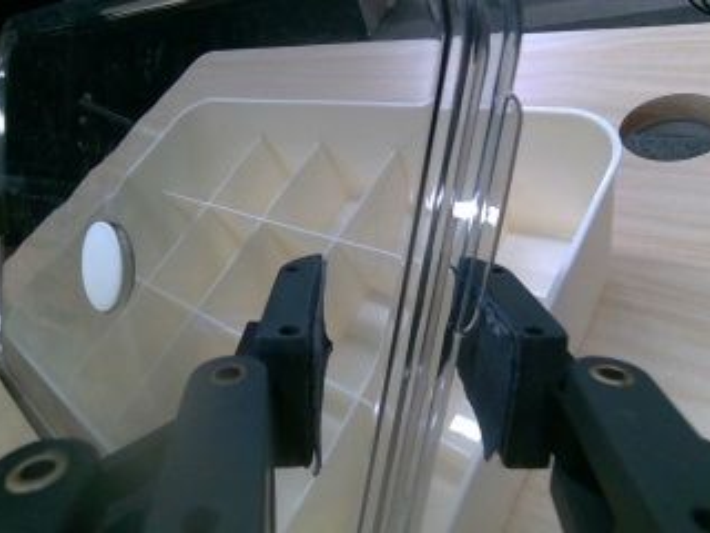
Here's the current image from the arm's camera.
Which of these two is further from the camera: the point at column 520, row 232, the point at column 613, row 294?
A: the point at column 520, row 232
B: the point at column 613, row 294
A
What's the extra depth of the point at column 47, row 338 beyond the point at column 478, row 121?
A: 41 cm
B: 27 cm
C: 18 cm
C
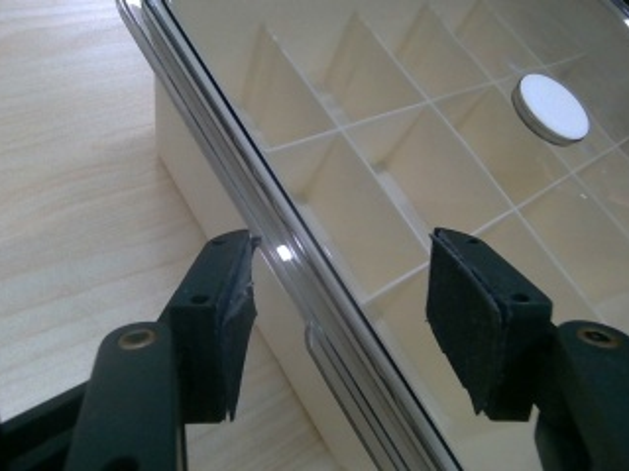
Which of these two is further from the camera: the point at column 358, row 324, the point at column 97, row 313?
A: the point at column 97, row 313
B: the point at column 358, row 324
A
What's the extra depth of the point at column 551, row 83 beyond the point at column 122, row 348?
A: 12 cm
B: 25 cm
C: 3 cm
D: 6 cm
A
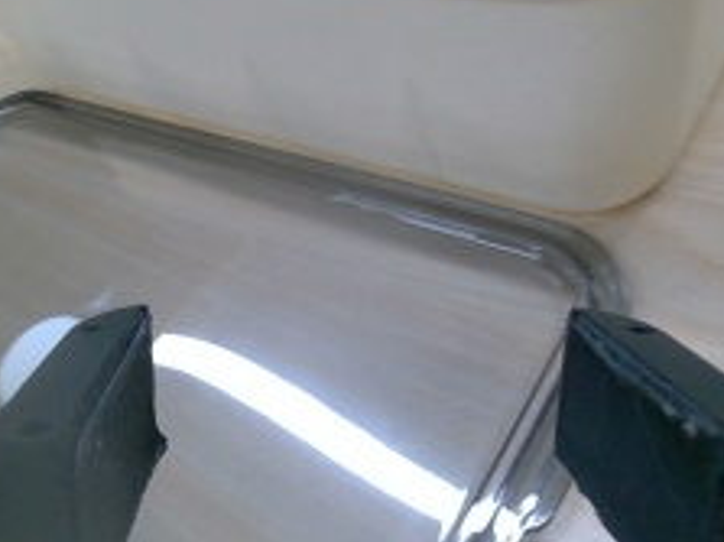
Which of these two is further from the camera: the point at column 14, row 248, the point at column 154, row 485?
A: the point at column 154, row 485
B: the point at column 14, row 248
B
